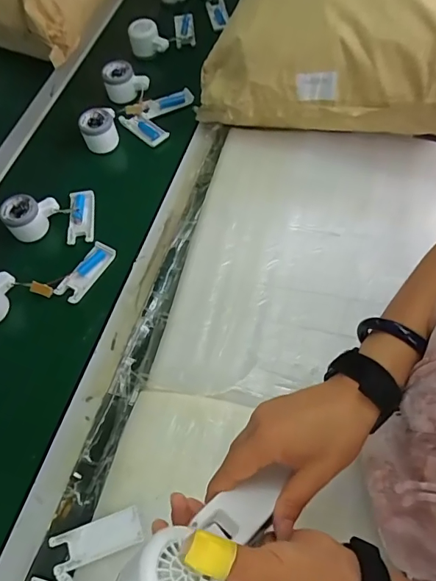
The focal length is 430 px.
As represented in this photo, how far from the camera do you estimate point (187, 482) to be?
1.616ft

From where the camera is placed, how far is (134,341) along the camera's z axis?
599 millimetres

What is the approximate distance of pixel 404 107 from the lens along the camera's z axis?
0.64 metres

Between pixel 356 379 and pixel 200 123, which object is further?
pixel 200 123

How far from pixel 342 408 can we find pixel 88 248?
1.656 ft

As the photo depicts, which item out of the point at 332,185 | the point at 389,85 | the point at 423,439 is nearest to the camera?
the point at 423,439

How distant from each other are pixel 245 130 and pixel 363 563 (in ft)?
2.23

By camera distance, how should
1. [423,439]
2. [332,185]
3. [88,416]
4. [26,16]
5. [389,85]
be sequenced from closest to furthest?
1. [423,439]
2. [88,416]
3. [389,85]
4. [332,185]
5. [26,16]

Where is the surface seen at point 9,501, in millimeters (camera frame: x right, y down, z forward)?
(-255, 258, 515)

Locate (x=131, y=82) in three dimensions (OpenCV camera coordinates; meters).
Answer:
(-0.161, -0.386, 0.828)

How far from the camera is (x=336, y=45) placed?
63.6 cm

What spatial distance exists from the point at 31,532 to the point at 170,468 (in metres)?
0.18

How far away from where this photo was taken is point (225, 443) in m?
0.52

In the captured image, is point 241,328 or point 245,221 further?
point 245,221

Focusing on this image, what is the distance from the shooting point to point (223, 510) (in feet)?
1.01

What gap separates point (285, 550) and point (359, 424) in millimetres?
99

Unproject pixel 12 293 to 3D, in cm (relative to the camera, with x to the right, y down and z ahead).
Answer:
(-31.5, 0.5, 66.6)

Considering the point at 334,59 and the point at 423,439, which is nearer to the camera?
the point at 423,439

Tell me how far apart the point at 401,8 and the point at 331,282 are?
1.223 ft

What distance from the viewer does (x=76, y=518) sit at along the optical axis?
0.49m

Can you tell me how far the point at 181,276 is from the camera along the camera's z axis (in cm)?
65.5

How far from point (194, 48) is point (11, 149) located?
419 millimetres

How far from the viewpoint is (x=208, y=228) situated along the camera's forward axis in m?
0.68
